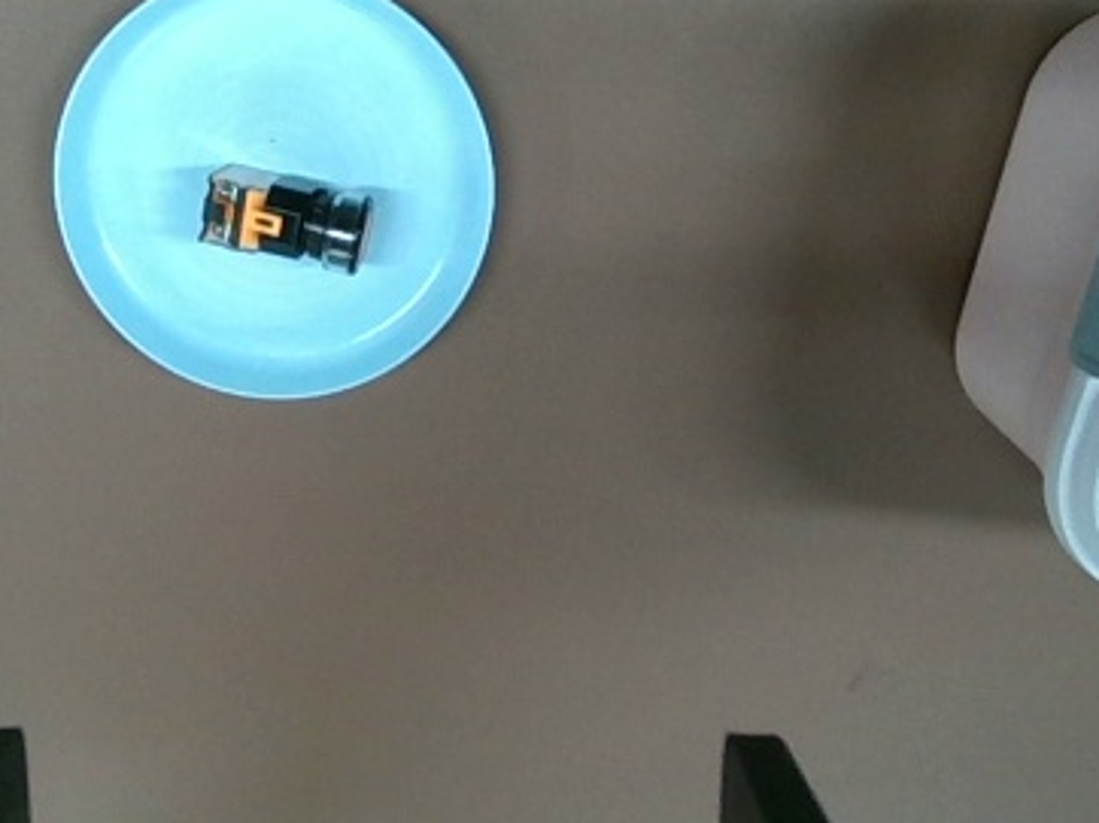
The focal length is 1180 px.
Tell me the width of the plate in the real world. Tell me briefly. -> I'd put it at 18.6 cm.
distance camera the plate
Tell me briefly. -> About 49.4 cm from the camera.
